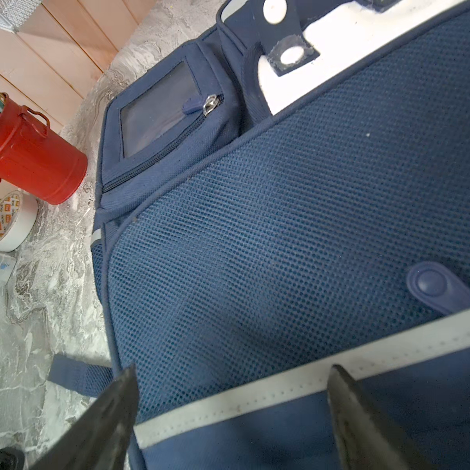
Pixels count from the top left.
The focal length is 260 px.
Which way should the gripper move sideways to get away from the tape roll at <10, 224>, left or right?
right
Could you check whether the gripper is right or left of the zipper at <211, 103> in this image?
right
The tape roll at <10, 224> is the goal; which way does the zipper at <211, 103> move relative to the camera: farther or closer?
farther
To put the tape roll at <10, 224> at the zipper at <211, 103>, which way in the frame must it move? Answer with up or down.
up
